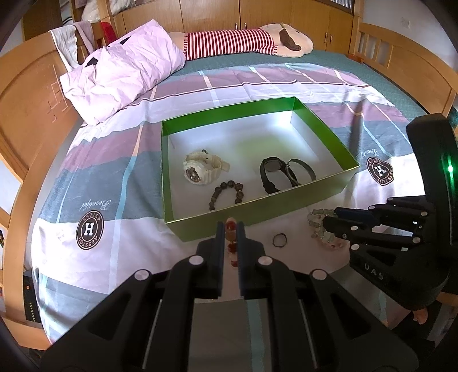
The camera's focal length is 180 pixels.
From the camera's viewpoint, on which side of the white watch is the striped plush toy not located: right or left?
Left.

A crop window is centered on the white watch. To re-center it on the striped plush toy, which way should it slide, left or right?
Right.

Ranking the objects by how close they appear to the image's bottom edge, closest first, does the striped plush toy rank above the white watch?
No.

